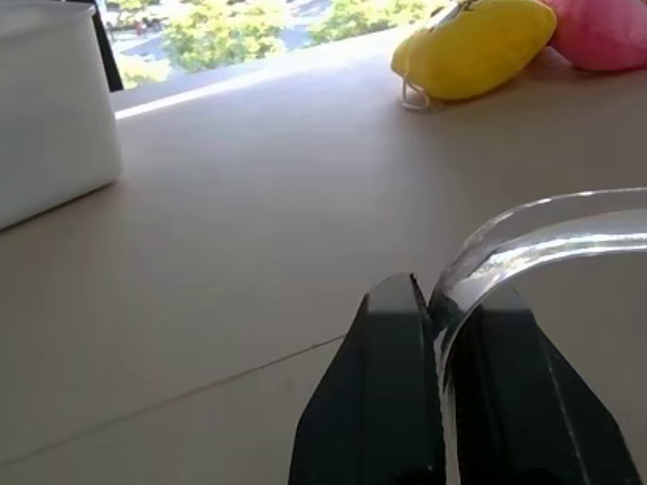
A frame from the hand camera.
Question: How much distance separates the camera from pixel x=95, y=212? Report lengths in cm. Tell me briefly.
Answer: That's 32.6 cm.

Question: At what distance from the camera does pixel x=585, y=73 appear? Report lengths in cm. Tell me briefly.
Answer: Pixel x=585, y=73 sits about 41.2 cm away.

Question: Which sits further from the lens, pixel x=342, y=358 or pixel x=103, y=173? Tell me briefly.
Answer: Pixel x=103, y=173, it's more distant.

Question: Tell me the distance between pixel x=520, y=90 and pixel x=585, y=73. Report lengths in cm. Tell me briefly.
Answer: Around 5.6 cm.

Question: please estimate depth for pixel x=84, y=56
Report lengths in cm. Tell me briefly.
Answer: Maybe 31.7 cm.

